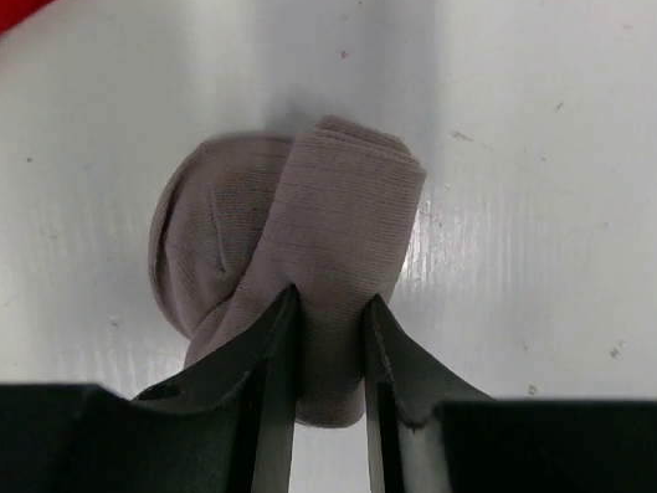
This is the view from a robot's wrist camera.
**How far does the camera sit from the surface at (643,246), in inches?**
approximately 7.5 in

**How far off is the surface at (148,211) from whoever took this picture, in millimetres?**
approximately 163 mm

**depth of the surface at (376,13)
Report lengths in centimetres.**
approximately 16.2 cm

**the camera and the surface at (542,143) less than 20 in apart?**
yep

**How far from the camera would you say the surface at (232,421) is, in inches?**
approximately 2.7 in

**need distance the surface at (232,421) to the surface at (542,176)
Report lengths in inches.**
approximately 6.0 in

